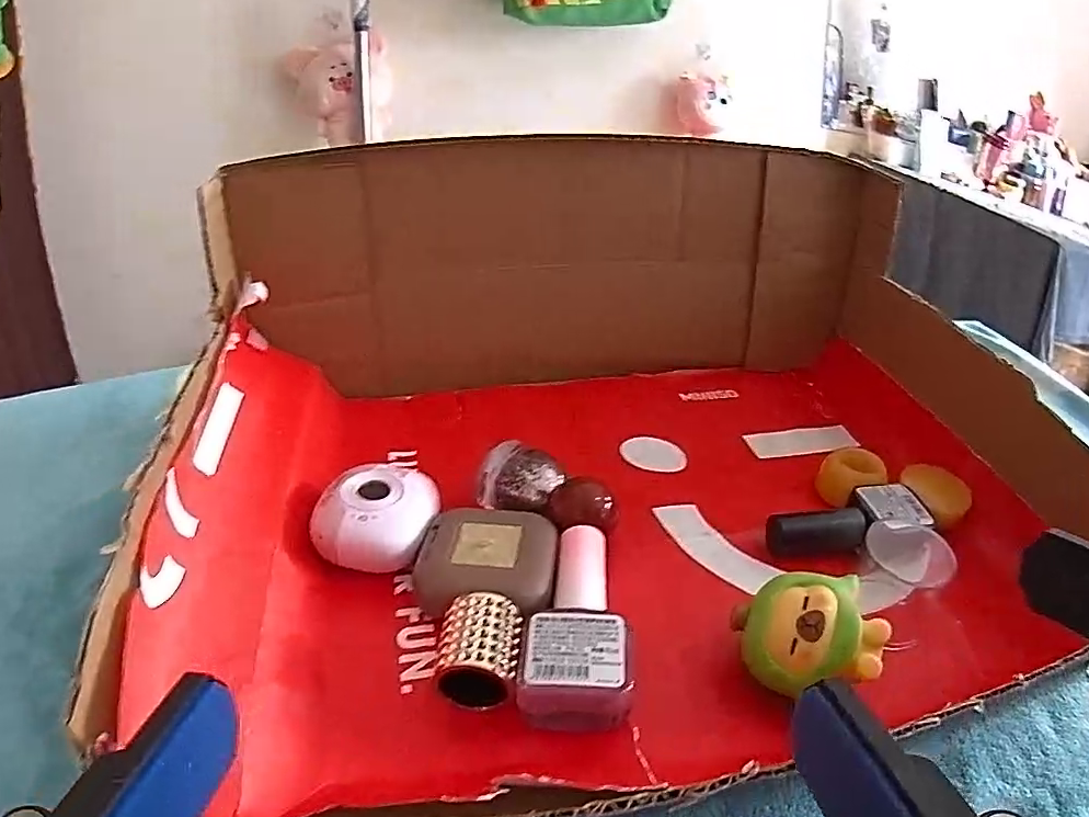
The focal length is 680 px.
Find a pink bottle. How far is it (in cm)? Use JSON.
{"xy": [573, 682], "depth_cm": 19.0}
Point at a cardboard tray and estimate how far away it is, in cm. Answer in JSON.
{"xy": [415, 267], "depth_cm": 32.8}
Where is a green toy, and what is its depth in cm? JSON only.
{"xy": [804, 628], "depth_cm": 19.0}
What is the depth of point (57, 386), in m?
1.210
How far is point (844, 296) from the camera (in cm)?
37.0
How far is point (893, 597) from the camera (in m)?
0.240
